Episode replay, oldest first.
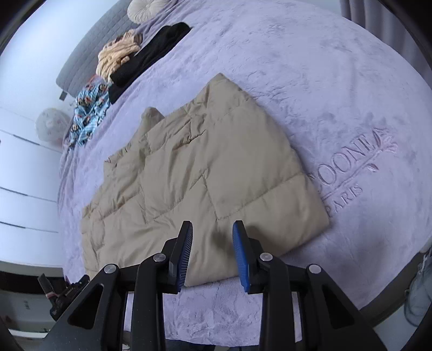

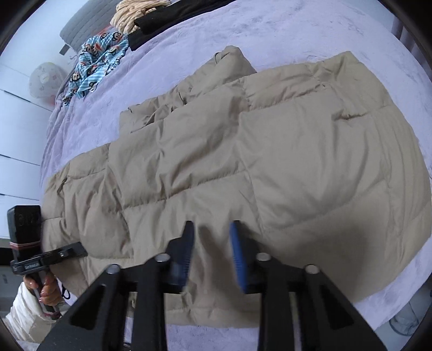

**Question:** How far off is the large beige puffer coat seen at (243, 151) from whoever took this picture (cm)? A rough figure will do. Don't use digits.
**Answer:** Fifteen centimetres

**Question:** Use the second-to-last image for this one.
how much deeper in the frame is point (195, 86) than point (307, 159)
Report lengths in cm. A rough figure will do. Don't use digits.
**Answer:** Fifteen centimetres

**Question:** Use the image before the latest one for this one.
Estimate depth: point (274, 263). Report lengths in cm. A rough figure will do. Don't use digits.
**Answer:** Eight centimetres

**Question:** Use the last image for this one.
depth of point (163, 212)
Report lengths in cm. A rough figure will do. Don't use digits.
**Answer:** Sixteen centimetres

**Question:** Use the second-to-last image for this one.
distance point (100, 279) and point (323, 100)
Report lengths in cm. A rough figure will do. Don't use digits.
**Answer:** Thirty-one centimetres

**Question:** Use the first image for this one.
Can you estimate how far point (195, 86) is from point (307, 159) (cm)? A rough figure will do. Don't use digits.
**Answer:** Twenty-nine centimetres

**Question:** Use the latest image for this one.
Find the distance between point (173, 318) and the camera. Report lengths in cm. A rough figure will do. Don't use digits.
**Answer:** Fourteen centimetres

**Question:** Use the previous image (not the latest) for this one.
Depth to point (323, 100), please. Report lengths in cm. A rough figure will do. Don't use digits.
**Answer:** Nineteen centimetres

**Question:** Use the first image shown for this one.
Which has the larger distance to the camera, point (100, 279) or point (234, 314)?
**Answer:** Point (234, 314)

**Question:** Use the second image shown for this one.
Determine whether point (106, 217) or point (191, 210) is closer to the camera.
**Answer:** Point (191, 210)

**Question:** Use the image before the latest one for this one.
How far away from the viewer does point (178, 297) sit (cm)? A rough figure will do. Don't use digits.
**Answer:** Twenty-one centimetres

